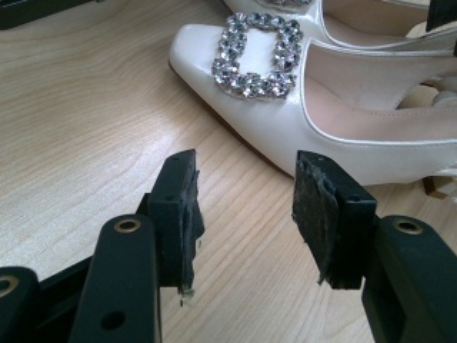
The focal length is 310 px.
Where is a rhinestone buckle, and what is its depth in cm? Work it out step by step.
Position in the image: (246, 86)
Edges: (219, 50), (297, 63)
Span in pixels = √((297 - 219)² + (63 - 50)²) = 79 px
Physical span ≈ 4.0 cm
Distance = focal length × physical span / span in pixels = 310 × 4.0 / 79 = 15.7 cm
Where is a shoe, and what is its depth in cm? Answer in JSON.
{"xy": [319, 109], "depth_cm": 19.2}
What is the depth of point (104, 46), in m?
0.178
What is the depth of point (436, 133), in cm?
15.6
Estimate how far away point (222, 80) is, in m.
0.153
